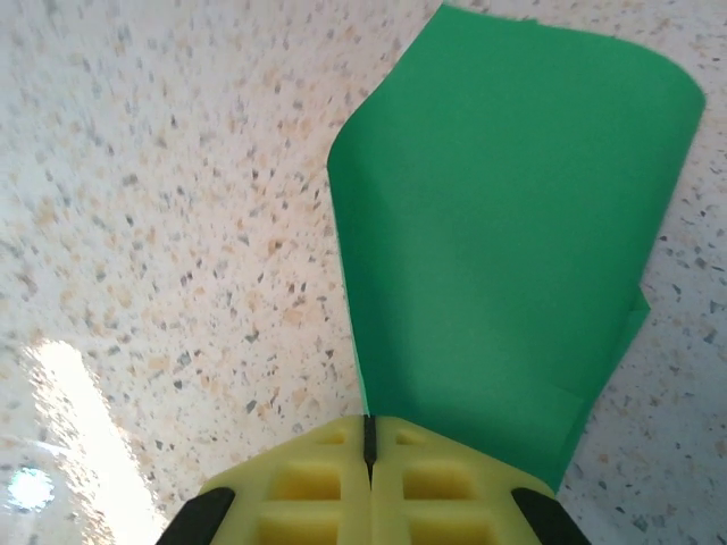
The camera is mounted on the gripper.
- pixel of the green paper sheet: (x=500, y=227)
